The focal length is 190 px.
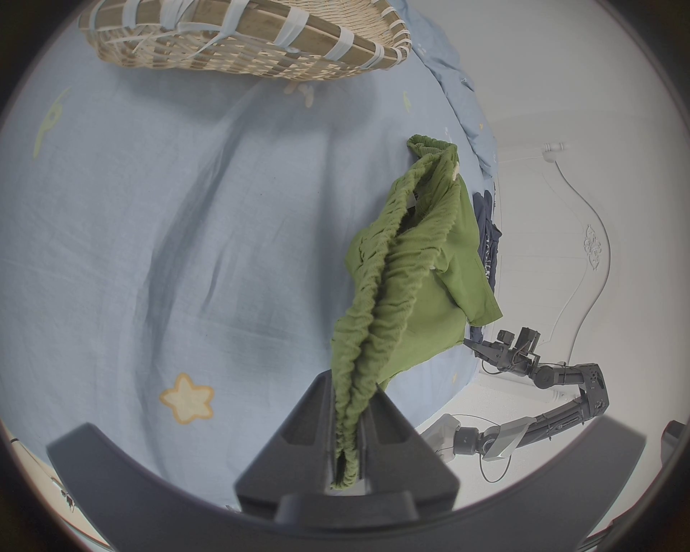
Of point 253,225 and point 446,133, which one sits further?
point 446,133

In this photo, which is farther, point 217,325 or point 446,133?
point 446,133

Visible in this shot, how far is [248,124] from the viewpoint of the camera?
95 millimetres

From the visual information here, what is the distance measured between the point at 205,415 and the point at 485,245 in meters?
0.792

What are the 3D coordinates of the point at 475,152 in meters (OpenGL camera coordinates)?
(0.517, 0.494, -0.561)

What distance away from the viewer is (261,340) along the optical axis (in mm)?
115

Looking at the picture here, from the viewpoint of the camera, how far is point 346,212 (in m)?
0.158

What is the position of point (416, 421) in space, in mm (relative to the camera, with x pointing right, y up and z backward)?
(150, -304, -314)

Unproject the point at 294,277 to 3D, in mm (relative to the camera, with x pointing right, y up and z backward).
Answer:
(-36, -1, -130)

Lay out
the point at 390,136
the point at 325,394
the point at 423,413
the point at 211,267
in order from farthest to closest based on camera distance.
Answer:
the point at 423,413 > the point at 390,136 > the point at 211,267 > the point at 325,394

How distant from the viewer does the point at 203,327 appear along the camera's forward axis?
0.299 feet

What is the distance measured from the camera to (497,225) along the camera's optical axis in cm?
85.2

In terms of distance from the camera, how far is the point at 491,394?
60.6 cm

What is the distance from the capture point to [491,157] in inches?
23.23

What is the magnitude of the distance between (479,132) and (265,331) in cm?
87.3

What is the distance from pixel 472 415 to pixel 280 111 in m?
0.869

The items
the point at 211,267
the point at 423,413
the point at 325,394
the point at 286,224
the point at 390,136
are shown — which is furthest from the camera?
the point at 423,413

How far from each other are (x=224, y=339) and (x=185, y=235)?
6.5cm

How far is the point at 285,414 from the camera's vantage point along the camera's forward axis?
12.7cm

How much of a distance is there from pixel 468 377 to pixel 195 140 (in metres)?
0.973

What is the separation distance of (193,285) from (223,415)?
9.1 centimetres

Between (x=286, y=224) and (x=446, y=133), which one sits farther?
(x=446, y=133)

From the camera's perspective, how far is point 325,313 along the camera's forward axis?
149 mm
